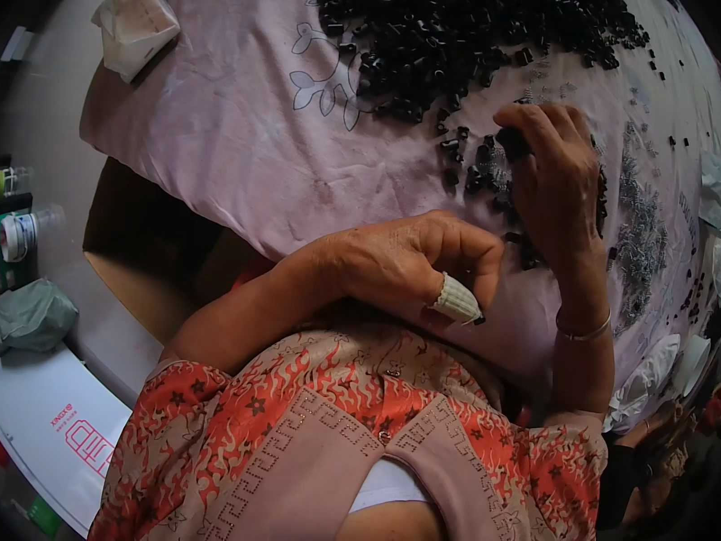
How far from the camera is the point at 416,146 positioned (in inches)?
8.32

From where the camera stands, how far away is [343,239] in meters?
0.186

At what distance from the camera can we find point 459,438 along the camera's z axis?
172mm

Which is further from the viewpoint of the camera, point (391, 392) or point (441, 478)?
point (391, 392)

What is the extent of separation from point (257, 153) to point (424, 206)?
0.504 feet

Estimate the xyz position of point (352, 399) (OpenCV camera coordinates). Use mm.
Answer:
(-5, 94, 186)

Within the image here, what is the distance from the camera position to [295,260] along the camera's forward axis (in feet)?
0.658

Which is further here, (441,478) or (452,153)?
(452,153)

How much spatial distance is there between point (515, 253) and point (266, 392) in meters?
0.243

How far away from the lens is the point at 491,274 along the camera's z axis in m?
0.172

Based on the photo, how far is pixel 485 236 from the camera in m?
0.169

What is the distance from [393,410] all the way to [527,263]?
18.7cm

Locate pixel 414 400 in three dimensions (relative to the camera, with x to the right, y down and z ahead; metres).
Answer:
(0.041, 0.097, 0.188)

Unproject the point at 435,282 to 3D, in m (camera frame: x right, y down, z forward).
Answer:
(0.047, 0.008, 0.172)

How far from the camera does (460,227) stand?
17.0 cm

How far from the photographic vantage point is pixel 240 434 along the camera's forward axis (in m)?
0.130

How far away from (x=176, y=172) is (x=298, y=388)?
0.232m

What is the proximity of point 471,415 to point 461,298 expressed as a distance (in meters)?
0.115

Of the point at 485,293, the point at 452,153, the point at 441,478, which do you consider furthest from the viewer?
the point at 452,153

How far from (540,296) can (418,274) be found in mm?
183

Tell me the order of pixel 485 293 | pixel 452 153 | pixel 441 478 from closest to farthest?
1. pixel 441 478
2. pixel 485 293
3. pixel 452 153

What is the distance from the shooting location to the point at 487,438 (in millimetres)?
183
